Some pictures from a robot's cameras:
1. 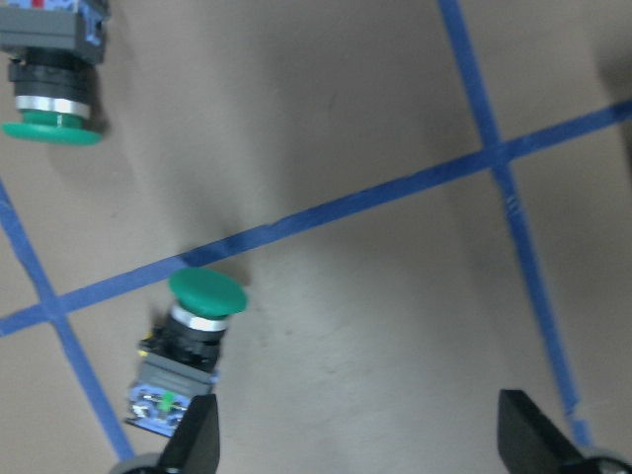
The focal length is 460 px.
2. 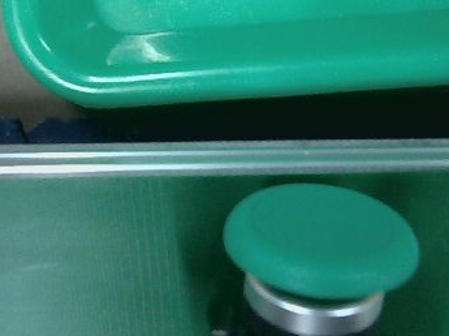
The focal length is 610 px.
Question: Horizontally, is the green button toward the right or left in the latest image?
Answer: Right.

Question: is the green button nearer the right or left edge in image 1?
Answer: Left.

